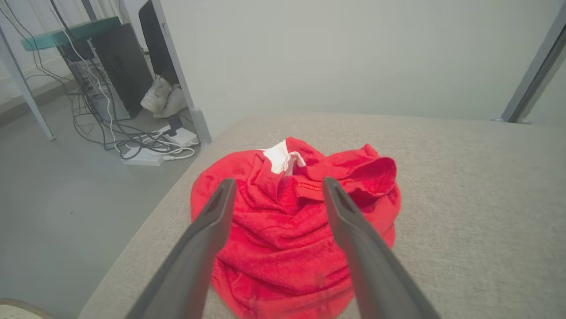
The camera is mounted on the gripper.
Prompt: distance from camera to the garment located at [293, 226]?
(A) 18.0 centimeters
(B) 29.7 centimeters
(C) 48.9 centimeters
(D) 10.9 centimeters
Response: A

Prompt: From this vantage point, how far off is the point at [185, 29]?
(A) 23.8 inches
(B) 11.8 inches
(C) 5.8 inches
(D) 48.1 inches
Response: A

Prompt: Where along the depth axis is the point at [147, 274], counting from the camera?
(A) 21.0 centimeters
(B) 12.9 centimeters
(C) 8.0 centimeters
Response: A

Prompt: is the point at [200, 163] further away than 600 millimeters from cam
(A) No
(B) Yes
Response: A

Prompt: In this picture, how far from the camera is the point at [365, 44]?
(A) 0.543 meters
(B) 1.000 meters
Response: A

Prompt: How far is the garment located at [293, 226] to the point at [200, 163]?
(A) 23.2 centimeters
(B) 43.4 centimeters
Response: A

